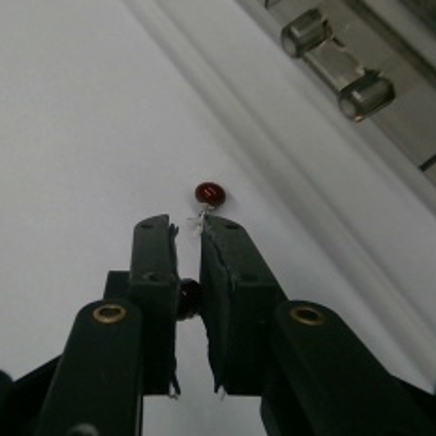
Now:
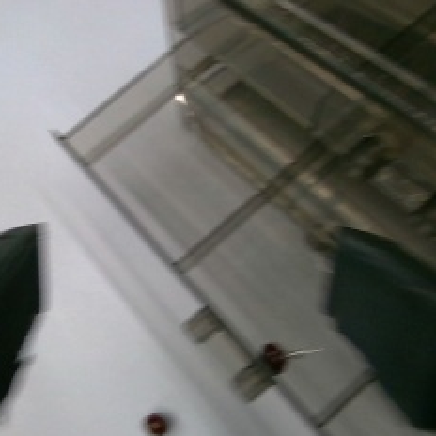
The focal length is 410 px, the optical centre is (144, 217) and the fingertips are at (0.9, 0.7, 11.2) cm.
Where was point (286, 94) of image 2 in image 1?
out of view
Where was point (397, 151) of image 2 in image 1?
out of view
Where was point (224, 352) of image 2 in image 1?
[333, 61]
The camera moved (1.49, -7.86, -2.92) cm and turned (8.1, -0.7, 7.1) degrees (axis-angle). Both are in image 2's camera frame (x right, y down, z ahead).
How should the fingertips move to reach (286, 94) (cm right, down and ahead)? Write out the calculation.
Match in image 1: out of view, so can't triangulate
Depth ≈ 14.4 cm
Right of the camera = (x - centre x) × depth / focal length = (286 - 144) × 14.4 / 410 = 5.0 cm
Down from the camera = (y - centre y) × depth / focal length = (94 - 217) × 14.4 / 410 = -4.3 cm
From the fingertips = (right, down, depth) - fingertips = (5.0, -4.3, 14.4) - (0.9, 0.7, 11.2) = (4.1, -5.0, 3.2) cm
Would the fingertips close on that exact spot? no
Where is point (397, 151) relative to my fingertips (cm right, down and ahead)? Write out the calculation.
Match in image 1: out of view, so can't triangulate
Depth ≈ 11.7 cm
Right of the camera = (x - centre x) × depth / focal length = (397 - 144) × 11.7 / 410 = 7.2 cm
Down from the camera = (y - centre y) × depth / focal length = (151 - 217) × 11.7 / 410 = -1.9 cm
From the fingertips = (right, down, depth) - fingertips = (7.2, -1.9, 11.7) - (0.9, 0.7, 11.2) = (6.3, -2.6, 0.5) cm
Would the fingertips close on that exact spot? no
